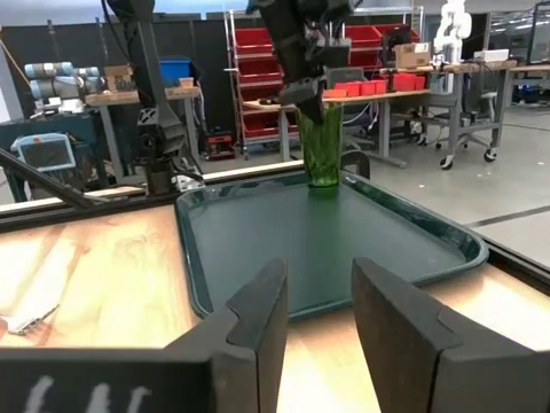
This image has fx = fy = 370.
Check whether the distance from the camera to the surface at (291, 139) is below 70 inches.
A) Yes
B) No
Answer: B)
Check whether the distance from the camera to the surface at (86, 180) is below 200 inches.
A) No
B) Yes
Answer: B)
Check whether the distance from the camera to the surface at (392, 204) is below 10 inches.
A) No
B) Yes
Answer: A)
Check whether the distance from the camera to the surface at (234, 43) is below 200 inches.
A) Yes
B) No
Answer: A)
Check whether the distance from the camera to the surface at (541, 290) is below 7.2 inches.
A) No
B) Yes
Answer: A)
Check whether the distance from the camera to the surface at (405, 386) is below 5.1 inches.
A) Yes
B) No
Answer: A)
